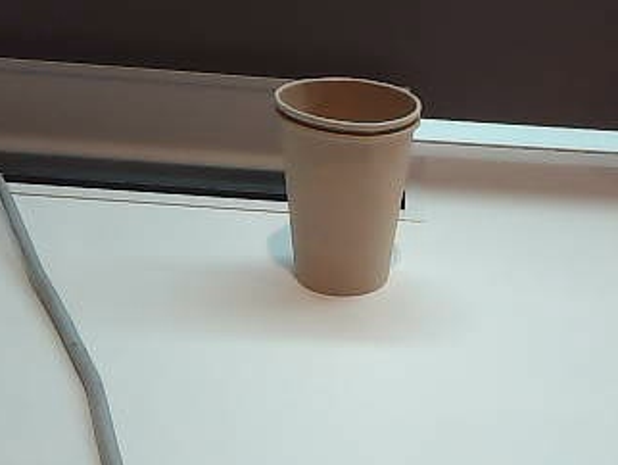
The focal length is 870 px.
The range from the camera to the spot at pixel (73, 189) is 0.594 meters.
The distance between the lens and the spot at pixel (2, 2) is 0.665 meters.
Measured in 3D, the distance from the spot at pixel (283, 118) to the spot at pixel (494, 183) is 0.234 meters.
